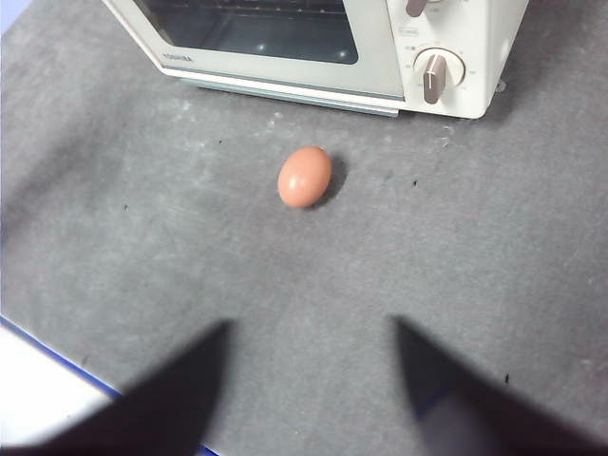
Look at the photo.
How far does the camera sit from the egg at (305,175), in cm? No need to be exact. The depth is 36 cm.
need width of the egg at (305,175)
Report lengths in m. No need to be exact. My estimate is 0.04 m.
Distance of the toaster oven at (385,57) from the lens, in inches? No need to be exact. About 13 in.
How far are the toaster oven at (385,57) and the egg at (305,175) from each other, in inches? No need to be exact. roughly 4 in
